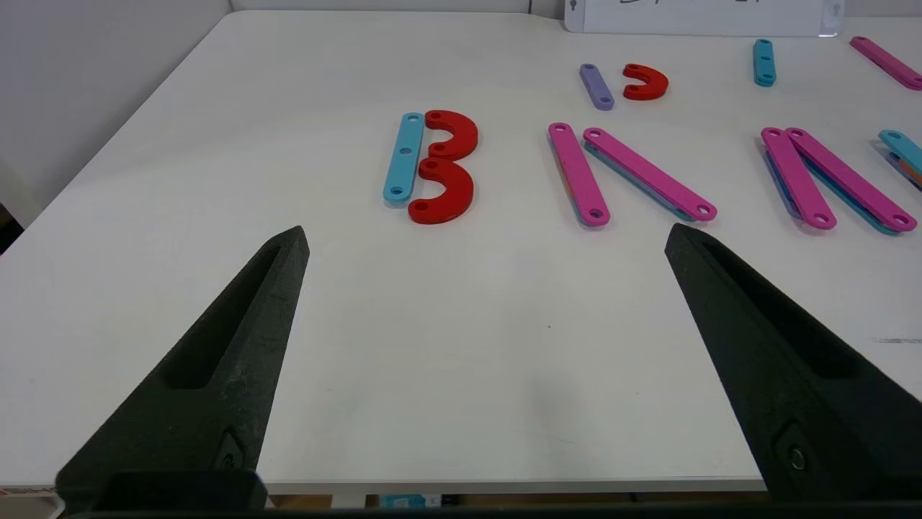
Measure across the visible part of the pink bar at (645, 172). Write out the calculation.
Physical size: about 12.4 cm
Edges: (584, 130), (713, 219)
Size in the image = sqrt((713 - 584)^2 + (219 - 130)^2) = 157 px
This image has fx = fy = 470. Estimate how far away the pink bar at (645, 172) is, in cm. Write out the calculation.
Depth = focal length * physical size / size in the image = 470 * 12.4 / 157 = 37.1 cm
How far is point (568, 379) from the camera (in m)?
0.243
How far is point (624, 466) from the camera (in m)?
0.212
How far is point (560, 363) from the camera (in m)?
0.249
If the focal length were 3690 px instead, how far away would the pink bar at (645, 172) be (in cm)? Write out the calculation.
Depth = focal length * physical size / size in the image = 3690 * 12.4 / 157 = 291.4 cm
